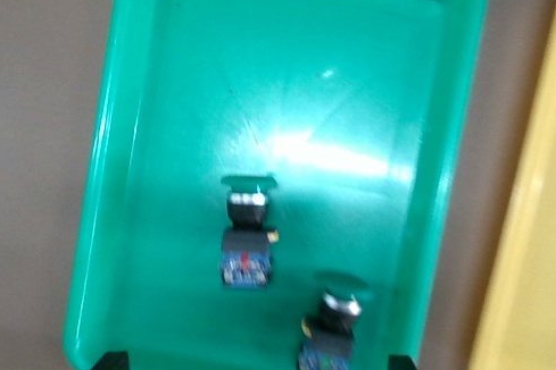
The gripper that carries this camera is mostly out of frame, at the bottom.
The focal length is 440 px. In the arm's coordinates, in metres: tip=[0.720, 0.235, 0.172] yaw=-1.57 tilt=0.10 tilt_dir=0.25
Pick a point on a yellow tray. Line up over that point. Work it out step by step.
Yellow tray: pixel (547, 362)
Where the gripper would land: (281, 281)
Offset right in the image ≈ 0.201 m
Offset up in the image ≈ -0.066 m
Image right, in the arm's axes = (cos(yaw), sin(yaw)) = (cos(-1.57), sin(-1.57)) = (0.001, -1.000)
Image up, in the arm's axes = (-sin(yaw), cos(yaw)) = (1.000, 0.001)
Move = offset right × image right + offset up × image up = 0.201 × (0.001, -1.000) + (-0.066) × (1.000, 0.001) = (-0.066, -0.201) m
Goal = tip + move = (0.720, 0.235) + (-0.066, -0.201) = (0.654, 0.034) m
Length of the move = √((-0.066)² + (-0.201)²) = 0.212 m
Lined up before the move (within 0.02 m)? 0.212 ≥ 0.02, so no
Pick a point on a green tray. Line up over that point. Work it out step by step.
Green tray: pixel (303, 59)
Where the gripper would land: (281, 281)
Offset right in the image ≈ 0.019 m
Offset up in the image ≈ 0.164 m
Image right, in the arm's axes = (cos(yaw), sin(yaw)) = (cos(-1.57), sin(-1.57)) = (0.001, -1.000)
Image up, in the arm's axes = (-sin(yaw), cos(yaw)) = (1.000, 0.001)
Move = offset right × image right + offset up × image up = 0.019 × (0.001, -1.000) + 0.164 × (1.000, 0.001) = (0.164, -0.019) m
Goal = tip + move = (0.720, 0.235) + (0.164, -0.019) = (0.884, 0.216) m
Length of the move = √(0.164² + (-0.019)²) = 0.165 m
Lined up before the move (within 0.02 m)? 0.165 ≥ 0.02, so no
